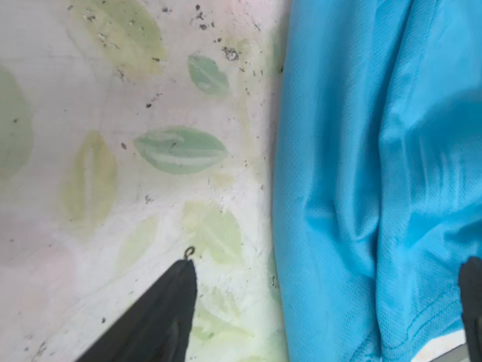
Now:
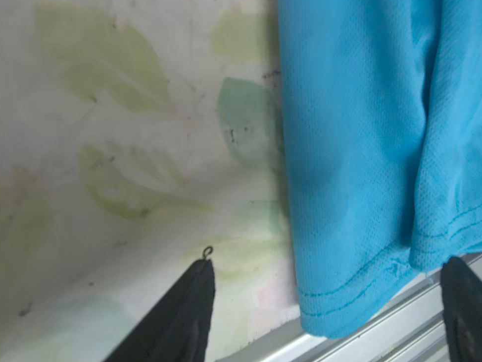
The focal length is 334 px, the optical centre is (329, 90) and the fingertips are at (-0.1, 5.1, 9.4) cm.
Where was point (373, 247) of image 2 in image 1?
[349, 350]
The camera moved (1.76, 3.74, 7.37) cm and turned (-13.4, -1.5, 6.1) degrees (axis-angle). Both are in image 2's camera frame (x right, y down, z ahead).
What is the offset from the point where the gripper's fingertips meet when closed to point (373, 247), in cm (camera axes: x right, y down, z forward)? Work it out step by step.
In image 1: (349, 350)
Lens distortion: small
Without the rotation = (349, 350) rotated by (13.4, 1.5, -6.1) degrees = (375, 239)
Shift in y = 239 − 247 = -8 px, too small to triangulate
Estimated depth ≈ 15.2 cm
Right of the camera ≈ 2.0 cm
Down from the camera ≈ 6.7 cm
Offset = (right, down, depth) − fingertips = (2.0, 6.7, 15.2) − (-0.1, 5.1, 9.4) = (2.1, 1.6, 5.8) cm
Between the fingers? no
